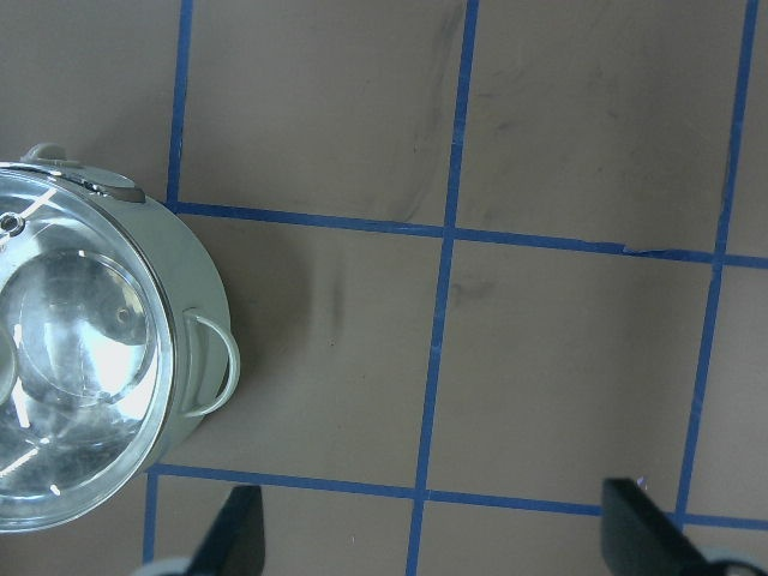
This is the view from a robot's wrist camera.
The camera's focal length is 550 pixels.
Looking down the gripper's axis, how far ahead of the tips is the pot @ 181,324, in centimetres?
20.9 cm.

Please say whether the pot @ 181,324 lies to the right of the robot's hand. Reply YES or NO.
NO.

